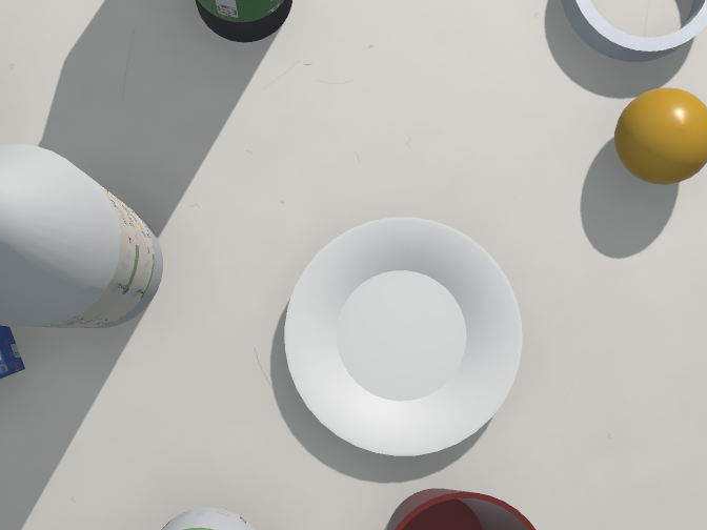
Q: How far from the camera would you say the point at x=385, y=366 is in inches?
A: The z-distance from the camera to the point at x=385, y=366 is 23.5in.
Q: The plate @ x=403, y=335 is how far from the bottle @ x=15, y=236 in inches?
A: The distance of the bottle @ x=15, y=236 from the plate @ x=403, y=335 is about 11.4in.
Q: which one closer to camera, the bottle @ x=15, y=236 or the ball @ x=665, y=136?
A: Of the bottle @ x=15, y=236 and the ball @ x=665, y=136, the shallower in depth is the bottle.
